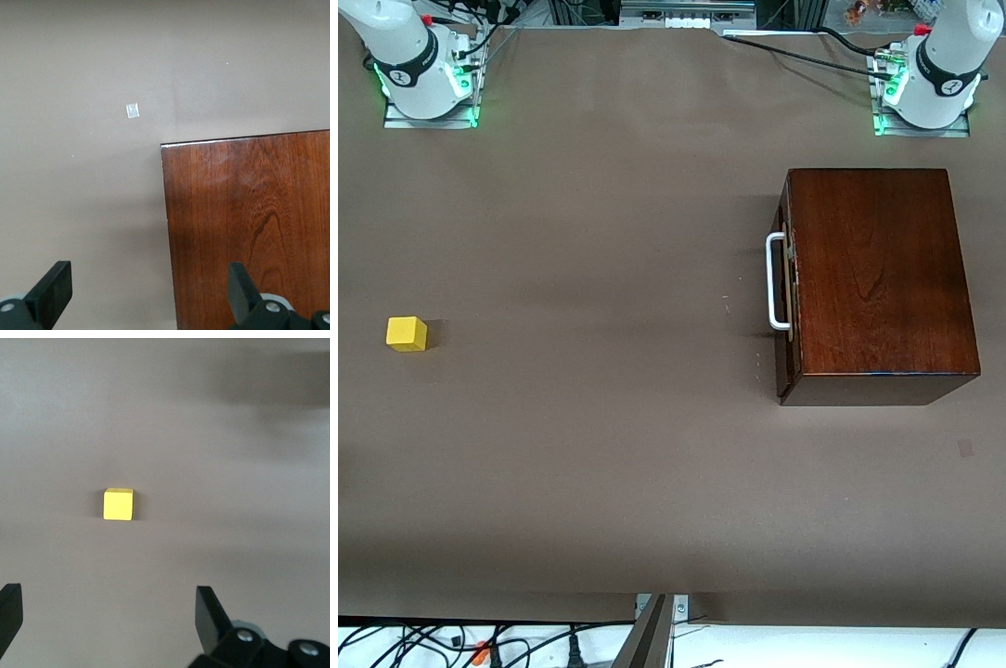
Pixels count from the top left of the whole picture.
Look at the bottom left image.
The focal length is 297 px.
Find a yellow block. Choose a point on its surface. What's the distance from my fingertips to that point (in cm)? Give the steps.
Where the fingertips would meet: pixel (111, 593), depth ≈ 16.4 cm
Yellow block: pixel (118, 505), depth ≈ 51.7 cm
Ahead = object depth - fingertip depth = 51.7 - 16.4 = 35.3 cm
Right of the fingertips ≈ -1.2 cm
Down from the fingertips ≈ -2.5 cm
Straight-line distance = √(ahead² + right² + down²) = √(35.3² + (-1.2)² + (-2.5)²) = 35.4 cm
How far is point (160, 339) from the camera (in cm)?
52.8
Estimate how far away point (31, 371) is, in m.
0.544
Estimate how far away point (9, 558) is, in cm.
59.9
